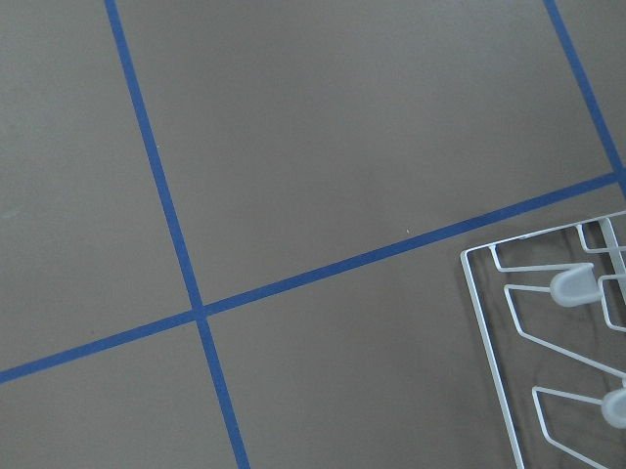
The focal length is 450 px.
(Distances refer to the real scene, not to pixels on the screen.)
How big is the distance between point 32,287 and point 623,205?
1.822 feet

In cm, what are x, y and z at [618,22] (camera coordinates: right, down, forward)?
(29.3, -20.5, 43.2)

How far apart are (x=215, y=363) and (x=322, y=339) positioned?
100 mm

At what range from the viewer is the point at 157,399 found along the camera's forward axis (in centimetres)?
41.4

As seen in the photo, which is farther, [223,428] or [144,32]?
[144,32]

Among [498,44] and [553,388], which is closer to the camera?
[553,388]

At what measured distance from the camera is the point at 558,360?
401 mm

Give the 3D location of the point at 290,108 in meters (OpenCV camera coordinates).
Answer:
(-0.022, -0.123, 0.437)

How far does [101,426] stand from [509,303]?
386 mm

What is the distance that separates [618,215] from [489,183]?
4.71 inches

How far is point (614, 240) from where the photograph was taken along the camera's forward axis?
404 millimetres

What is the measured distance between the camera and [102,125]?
44.4cm

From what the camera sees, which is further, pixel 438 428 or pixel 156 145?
pixel 156 145

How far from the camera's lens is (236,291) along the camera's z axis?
0.421 meters

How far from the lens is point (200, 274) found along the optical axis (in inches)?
16.68

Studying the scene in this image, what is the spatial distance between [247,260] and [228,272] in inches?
0.83

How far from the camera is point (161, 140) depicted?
17.30 inches

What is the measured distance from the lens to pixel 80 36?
455mm

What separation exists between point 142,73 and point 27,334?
0.273 m

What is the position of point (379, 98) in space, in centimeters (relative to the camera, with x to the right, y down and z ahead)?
(6.3, -13.2, 43.5)

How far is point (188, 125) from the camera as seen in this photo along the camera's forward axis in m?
0.440
